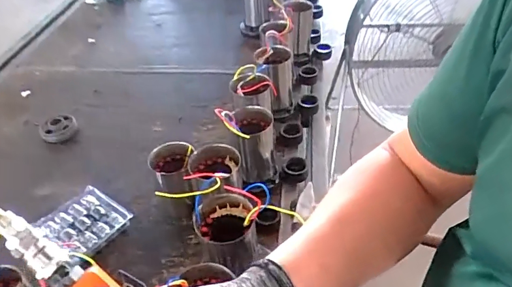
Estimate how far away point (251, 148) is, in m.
0.79
